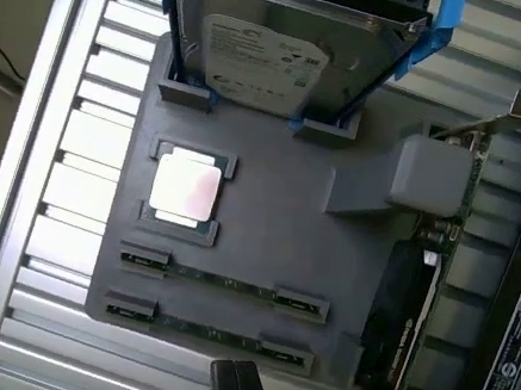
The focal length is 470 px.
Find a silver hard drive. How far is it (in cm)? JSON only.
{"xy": [274, 51], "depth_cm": 21.8}
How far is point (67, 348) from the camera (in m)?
0.338
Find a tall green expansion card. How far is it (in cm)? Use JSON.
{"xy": [417, 296], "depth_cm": 25.4}
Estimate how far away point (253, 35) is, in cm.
20.8
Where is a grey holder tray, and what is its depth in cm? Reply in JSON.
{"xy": [292, 248], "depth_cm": 32.4}
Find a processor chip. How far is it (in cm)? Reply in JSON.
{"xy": [187, 186], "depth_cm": 31.0}
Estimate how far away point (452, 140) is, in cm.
26.4
